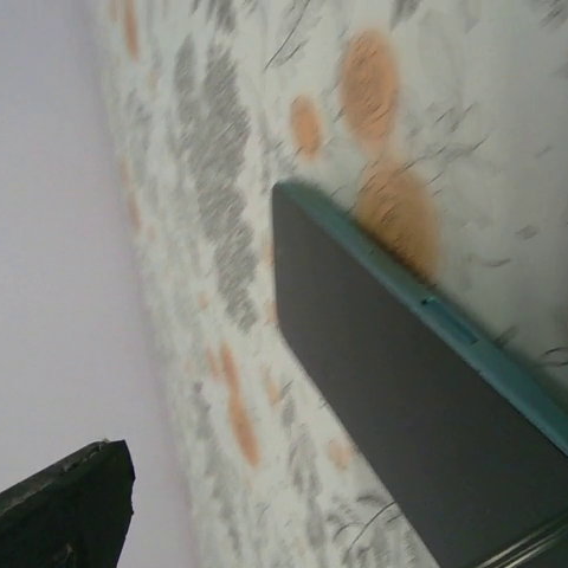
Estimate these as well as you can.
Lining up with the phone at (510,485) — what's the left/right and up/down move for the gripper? right: 30 mm / down: 14 mm
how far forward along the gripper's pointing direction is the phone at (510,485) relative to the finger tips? 10 mm
